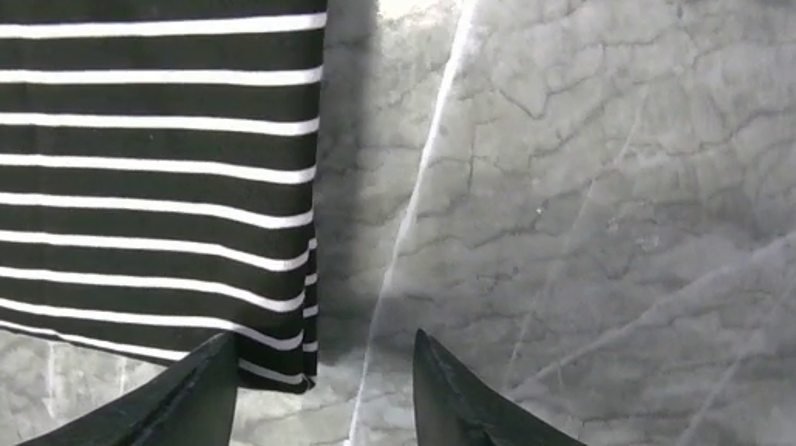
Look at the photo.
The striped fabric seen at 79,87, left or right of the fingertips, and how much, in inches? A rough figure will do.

I'd say 2 inches left.

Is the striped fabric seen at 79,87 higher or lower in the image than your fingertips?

The striped fabric seen at 79,87 is higher in the image.

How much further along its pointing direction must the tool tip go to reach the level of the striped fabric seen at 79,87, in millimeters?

Approximately 42 millimeters.

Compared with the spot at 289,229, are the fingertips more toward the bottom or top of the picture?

The fingertips are nearer the bottom of the picture than the spot at 289,229.

